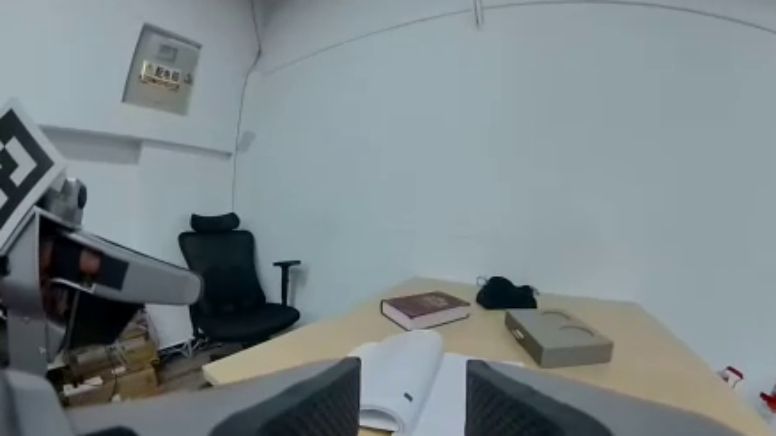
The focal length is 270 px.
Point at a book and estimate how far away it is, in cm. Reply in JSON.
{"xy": [422, 311], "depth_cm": 70.5}
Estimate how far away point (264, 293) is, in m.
1.733
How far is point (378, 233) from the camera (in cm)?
136.6
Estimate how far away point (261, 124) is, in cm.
171.9
